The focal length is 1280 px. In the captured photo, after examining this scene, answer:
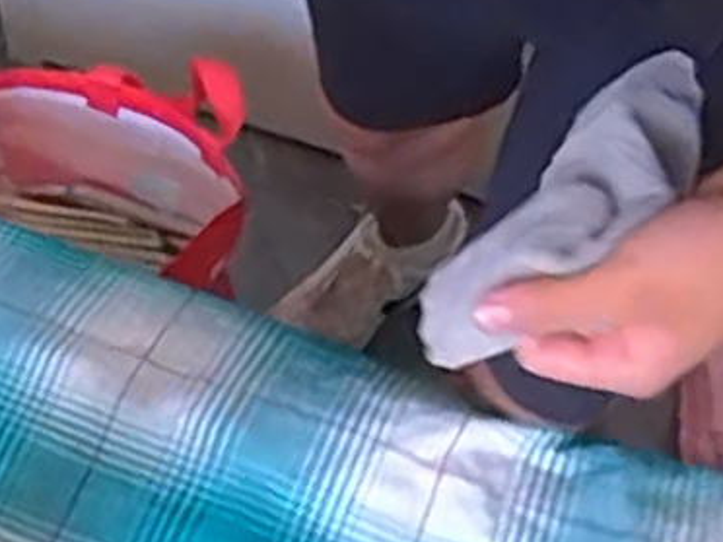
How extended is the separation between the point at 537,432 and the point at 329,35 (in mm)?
264

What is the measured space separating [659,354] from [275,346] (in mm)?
318

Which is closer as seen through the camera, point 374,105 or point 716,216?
point 716,216

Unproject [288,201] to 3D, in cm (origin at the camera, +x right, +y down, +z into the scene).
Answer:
(-7.5, -7.2, 130.2)

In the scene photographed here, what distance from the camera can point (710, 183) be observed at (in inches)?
19.68

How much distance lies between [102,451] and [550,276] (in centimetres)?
31.3

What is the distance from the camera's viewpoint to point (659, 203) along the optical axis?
1.593 ft

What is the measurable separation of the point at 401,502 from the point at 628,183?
258 millimetres

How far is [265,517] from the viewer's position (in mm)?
667

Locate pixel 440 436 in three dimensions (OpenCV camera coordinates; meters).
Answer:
(0.042, 0.089, 0.698)

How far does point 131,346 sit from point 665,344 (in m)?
0.349

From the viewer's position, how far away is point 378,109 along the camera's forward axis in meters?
0.795

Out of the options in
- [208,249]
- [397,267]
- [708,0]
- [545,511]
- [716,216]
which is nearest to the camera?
[716,216]

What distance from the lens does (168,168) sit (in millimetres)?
997

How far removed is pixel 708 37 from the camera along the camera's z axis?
0.532 metres

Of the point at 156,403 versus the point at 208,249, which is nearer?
the point at 156,403

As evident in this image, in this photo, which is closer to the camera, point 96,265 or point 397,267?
point 96,265

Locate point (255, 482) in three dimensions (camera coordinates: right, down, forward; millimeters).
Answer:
(-56, 111, 674)

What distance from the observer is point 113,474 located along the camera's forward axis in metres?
0.680

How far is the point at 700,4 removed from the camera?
525mm

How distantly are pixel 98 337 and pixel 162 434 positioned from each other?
0.070m

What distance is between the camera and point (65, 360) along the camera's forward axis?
0.707 meters

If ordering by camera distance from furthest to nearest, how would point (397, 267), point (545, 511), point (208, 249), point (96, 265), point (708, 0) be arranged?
point (397, 267) → point (208, 249) → point (96, 265) → point (545, 511) → point (708, 0)
